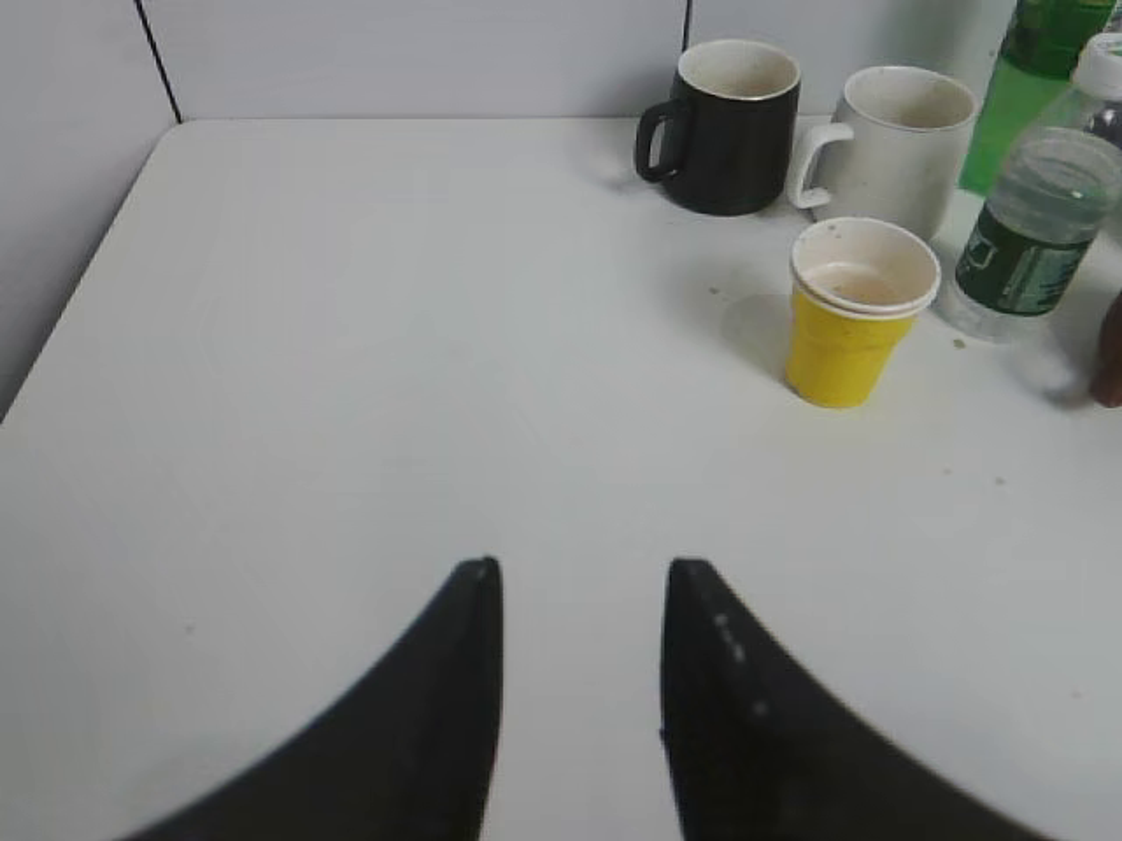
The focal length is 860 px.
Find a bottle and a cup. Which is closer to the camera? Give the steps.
Bottle: at (1058, 188), depth ≈ 44.6 cm
Cup: at (889, 153), depth ≈ 52.9 cm
Comparison: 44.6 < 52.9
Closer to the camera: bottle
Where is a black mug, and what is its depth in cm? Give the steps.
Pixel: (730, 109)
Endpoints: (703, 213), (728, 41)
Span in the image = √((728 - 703)² + (213 - 41)²) = 174 px
Physical span ≈ 12.1 cm
Depth = focal length · physical span / span in the image = 860 · 12.1 / 174 = 59.8 cm
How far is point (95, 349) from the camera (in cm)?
49.4
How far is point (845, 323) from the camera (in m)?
0.424
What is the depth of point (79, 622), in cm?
37.8
